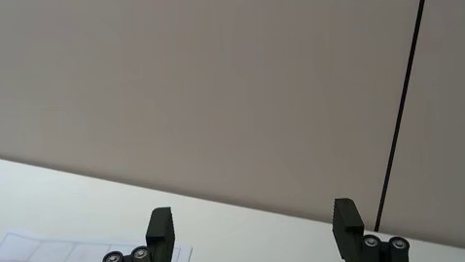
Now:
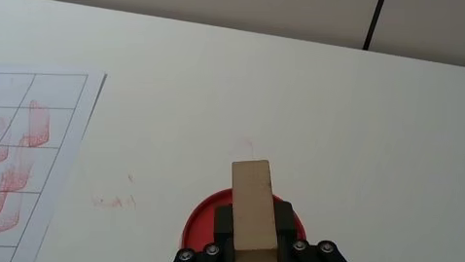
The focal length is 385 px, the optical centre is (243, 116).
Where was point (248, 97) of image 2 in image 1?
out of view
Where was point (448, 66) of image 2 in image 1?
[439, 247]
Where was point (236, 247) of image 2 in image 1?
out of view
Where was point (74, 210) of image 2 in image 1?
out of view
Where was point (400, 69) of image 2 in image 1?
hidden
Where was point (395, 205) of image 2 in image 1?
out of view
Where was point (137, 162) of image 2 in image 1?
out of view
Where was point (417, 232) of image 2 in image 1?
out of view
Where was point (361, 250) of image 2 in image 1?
out of view
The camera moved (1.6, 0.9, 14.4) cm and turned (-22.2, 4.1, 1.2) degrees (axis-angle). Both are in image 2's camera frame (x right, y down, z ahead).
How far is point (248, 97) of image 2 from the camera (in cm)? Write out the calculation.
In image 1: out of view, so can't triangulate
Estimated depth ≈ 30.3 cm
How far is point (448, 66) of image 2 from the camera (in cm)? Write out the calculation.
In image 1: (439, 247)
Lens distortion: small
With the camera's turn undone = (439, 247) rotated by (22.2, -4.1, -1.2) degrees = (398, 88)
Parallax in x = 398 − 448 = -50 px
Pixels from centre = 398 − 243 = 155 px
Depth = (focal length × move right − pixels from centre × move ahead) ÷ parallax = (385 × 1.6 − 155 × 14.4) ÷ (-50) = (616 − 2232) ÷ (-50) = -1616 ÷ (-50) = 32.3 cm
